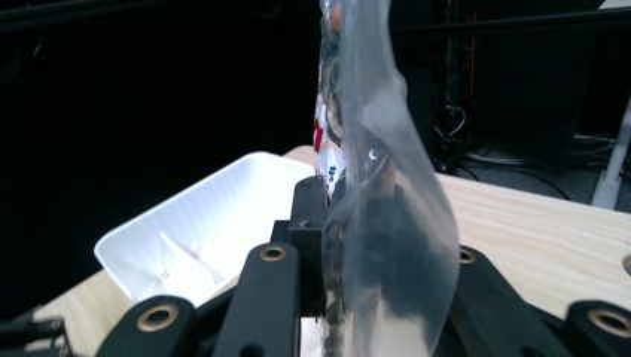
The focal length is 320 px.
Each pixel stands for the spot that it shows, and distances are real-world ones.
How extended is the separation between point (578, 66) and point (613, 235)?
43.67 inches

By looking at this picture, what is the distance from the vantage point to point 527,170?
155.8cm

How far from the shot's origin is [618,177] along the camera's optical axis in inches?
49.06

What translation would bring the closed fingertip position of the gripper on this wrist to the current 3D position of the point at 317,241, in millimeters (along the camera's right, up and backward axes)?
(-8, -8, 29)

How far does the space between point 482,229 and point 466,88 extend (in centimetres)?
153.3

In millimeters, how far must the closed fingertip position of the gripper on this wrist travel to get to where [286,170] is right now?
353

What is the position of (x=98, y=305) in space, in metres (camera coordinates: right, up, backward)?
(-0.271, -0.159, -0.403)

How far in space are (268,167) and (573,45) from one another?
1.248 metres

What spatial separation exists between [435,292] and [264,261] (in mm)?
36

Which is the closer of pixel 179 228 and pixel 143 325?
pixel 143 325

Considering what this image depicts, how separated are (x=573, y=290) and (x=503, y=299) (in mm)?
313

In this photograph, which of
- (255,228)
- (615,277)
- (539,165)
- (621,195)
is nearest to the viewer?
(615,277)

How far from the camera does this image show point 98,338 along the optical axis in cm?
36.1

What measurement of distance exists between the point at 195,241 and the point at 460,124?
1532 millimetres

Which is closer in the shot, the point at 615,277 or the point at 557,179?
the point at 615,277

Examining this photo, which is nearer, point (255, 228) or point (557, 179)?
point (255, 228)

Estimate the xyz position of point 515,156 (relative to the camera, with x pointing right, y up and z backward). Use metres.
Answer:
(1.019, 0.114, -1.622)

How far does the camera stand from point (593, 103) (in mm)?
1539

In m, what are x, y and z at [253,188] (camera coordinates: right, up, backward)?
(-0.095, -0.014, -0.512)

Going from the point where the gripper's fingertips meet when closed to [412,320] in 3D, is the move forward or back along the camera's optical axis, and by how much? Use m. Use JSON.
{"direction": "back", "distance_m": 0.046}

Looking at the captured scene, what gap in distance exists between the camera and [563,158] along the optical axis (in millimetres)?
1294

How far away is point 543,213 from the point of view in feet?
1.236

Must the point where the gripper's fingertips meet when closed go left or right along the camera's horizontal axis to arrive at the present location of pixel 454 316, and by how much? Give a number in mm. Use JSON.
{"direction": "right", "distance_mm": 18}

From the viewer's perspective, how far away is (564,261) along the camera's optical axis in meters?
0.318

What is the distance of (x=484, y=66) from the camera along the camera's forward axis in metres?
1.625

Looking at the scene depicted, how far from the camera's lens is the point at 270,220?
0.479m

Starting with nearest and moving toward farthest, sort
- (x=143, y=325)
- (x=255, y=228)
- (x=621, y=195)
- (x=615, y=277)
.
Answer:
(x=143, y=325), (x=615, y=277), (x=255, y=228), (x=621, y=195)
